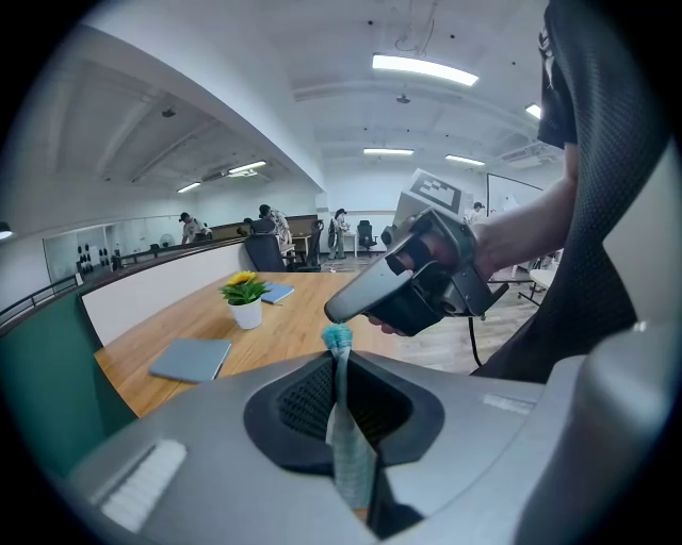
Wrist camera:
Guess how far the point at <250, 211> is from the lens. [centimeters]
approx. 460.9 cm

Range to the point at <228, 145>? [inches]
approx. 106.9 in

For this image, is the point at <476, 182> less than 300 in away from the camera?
yes

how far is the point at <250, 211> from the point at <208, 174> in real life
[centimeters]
approx. 178.8 cm

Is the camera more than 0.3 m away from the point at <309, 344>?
yes

